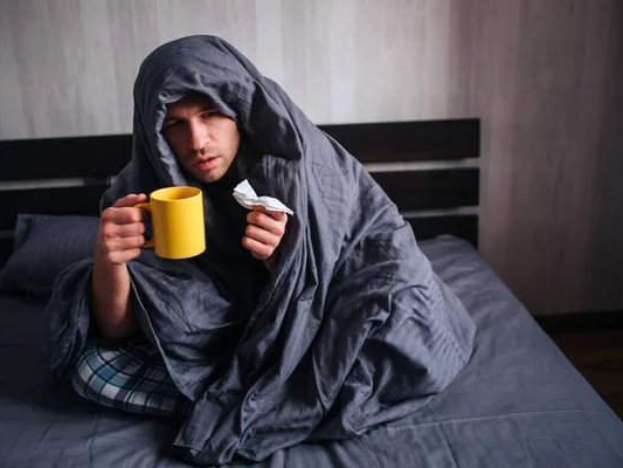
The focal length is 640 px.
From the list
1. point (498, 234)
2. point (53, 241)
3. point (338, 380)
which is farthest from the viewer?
point (498, 234)

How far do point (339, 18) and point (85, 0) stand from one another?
839 millimetres

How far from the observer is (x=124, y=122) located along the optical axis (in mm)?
2211

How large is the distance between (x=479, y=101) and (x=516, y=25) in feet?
0.93

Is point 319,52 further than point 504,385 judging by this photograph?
Yes

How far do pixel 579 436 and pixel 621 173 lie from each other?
4.94ft

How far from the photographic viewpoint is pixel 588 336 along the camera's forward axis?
8.42ft

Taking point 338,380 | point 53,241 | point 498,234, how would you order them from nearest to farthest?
point 338,380 → point 53,241 → point 498,234

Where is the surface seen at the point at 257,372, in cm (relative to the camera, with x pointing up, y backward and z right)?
(-29, -131, -11)

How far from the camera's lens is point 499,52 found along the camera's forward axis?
2.25 m

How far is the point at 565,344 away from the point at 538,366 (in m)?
1.14

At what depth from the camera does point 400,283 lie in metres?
1.35

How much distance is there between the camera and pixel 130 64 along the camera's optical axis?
215 cm

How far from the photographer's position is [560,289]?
8.42 ft

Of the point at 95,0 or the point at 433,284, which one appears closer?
the point at 433,284

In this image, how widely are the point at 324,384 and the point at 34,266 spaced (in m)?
1.13

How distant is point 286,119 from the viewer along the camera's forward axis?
1.31m

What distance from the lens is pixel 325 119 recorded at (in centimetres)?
227

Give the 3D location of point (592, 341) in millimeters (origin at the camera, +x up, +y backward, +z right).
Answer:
(-424, -2523, 1111)

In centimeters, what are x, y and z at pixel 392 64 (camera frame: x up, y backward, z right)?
(59, -223, 28)

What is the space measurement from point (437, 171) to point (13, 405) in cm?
156

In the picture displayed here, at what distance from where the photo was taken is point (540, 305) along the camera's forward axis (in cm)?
259

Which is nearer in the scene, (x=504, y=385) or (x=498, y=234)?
(x=504, y=385)
